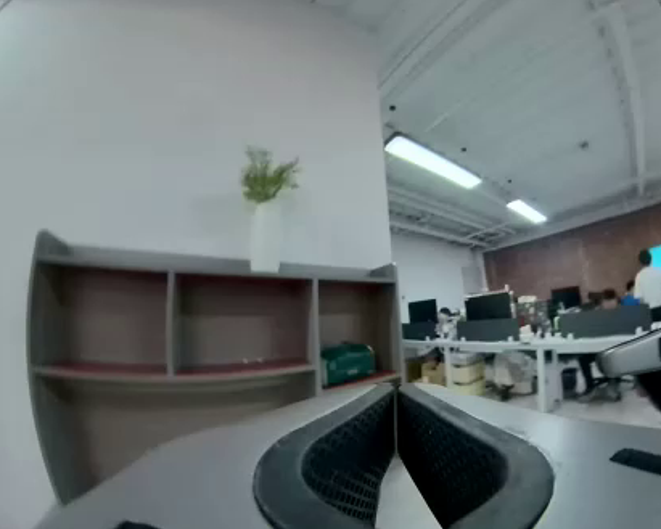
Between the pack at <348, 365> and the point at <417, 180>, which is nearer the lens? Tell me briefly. The pack at <348, 365> is the nearer one.
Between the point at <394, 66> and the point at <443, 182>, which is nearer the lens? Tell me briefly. The point at <394, 66> is the nearer one.
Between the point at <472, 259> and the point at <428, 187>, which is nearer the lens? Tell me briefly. The point at <428, 187> is the nearer one.
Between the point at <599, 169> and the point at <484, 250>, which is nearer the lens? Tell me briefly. The point at <599, 169> is the nearer one.
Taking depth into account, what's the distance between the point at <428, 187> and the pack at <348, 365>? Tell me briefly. Roughly 2.82 metres in a straight line.
